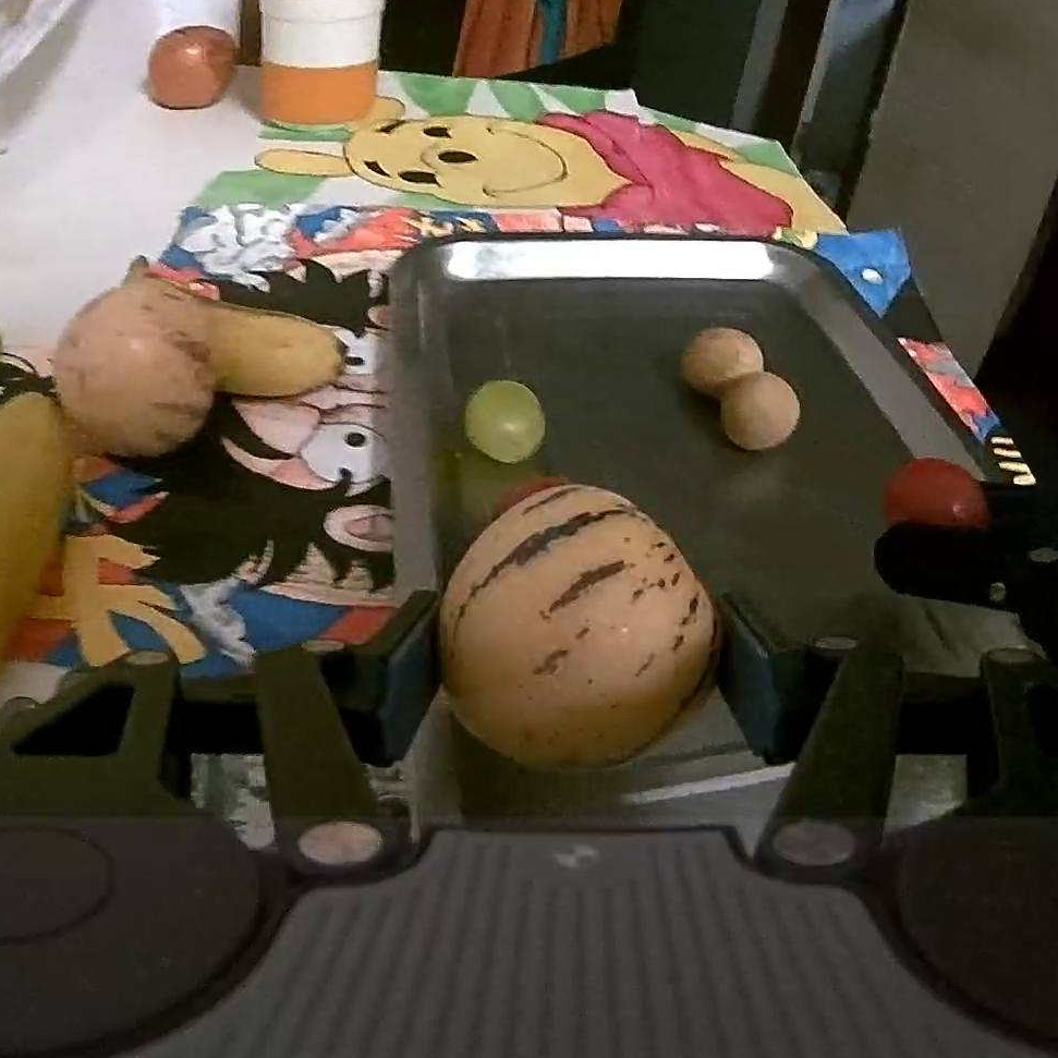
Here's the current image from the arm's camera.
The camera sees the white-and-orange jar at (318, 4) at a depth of 43.6 cm.
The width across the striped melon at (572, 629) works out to 4.7 cm.
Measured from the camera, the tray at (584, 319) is 33.5 cm away.
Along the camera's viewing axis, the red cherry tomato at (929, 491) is 19.5 cm out.
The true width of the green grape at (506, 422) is 2.5 cm.
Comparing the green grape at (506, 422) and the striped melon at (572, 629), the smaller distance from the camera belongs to the striped melon.
